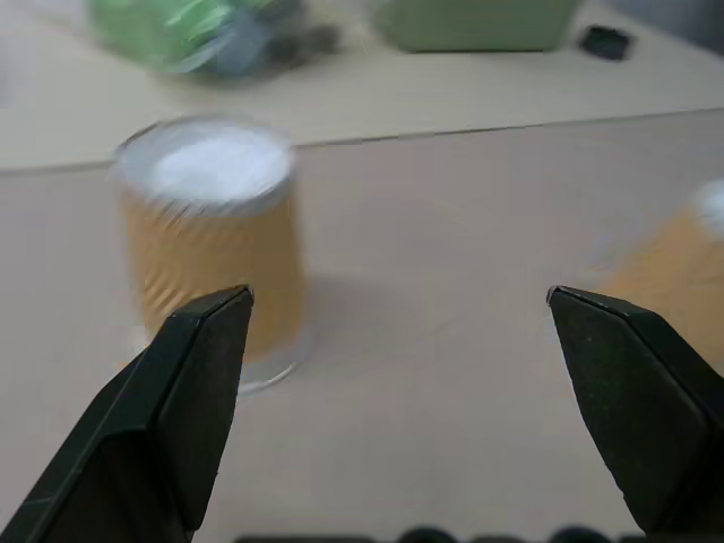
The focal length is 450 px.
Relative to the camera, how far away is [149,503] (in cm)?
6.2

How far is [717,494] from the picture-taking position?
5.9 centimetres

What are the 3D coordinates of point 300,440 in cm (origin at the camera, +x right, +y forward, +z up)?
(-2.3, 16.3, -6.1)

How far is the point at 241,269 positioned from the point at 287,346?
0.050 meters

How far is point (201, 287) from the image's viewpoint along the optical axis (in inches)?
5.51

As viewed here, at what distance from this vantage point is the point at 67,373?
0.171 meters

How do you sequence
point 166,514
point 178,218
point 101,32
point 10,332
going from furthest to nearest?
point 101,32 > point 10,332 > point 178,218 > point 166,514

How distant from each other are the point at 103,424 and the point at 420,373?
0.146m

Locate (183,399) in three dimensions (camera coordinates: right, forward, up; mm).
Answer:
(-26, 65, -18)

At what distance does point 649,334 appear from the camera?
72 mm

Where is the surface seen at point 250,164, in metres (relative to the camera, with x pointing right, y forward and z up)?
(-0.035, 0.141, 0.035)

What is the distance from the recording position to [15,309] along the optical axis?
18.9cm

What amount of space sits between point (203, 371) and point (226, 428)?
0.055 feet

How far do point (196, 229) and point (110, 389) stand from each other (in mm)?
71

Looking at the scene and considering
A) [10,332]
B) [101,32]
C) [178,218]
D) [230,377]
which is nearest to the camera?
[230,377]

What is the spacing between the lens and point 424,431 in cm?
17.1

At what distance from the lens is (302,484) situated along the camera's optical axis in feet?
0.497

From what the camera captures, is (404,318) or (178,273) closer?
(178,273)

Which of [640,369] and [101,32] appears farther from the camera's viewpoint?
[101,32]

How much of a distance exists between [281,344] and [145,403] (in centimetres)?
11.2

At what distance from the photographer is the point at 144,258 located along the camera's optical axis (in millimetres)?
138

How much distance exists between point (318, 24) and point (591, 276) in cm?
31.9
